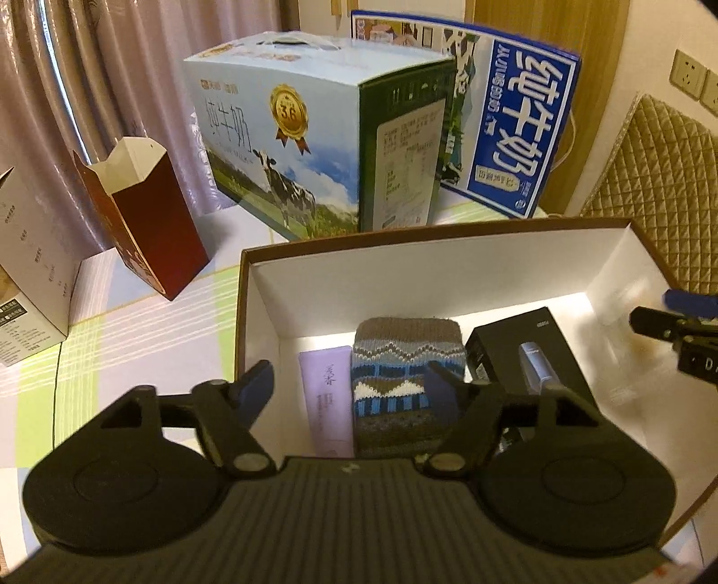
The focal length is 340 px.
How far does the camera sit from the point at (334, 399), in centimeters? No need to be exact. It's roughly 24 centimeters from the lens.
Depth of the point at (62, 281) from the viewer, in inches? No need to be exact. 12 inches or so.
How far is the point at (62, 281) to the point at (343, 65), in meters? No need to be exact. 0.41 meters
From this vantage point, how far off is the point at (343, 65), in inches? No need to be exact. Roughly 8 inches from the viewpoint.
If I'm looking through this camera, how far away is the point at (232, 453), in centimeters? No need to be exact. Roughly 6 centimeters.
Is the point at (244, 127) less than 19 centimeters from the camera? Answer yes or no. No.
